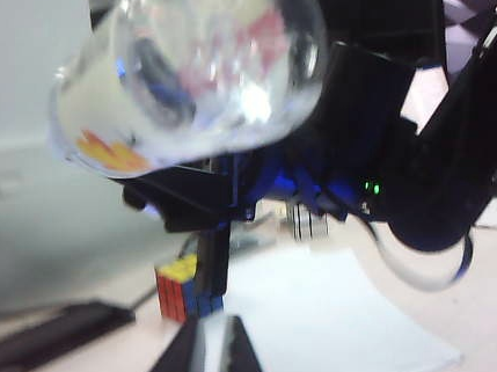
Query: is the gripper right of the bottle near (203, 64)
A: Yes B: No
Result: A
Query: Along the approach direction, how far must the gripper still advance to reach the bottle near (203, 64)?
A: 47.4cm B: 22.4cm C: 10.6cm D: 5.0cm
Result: C
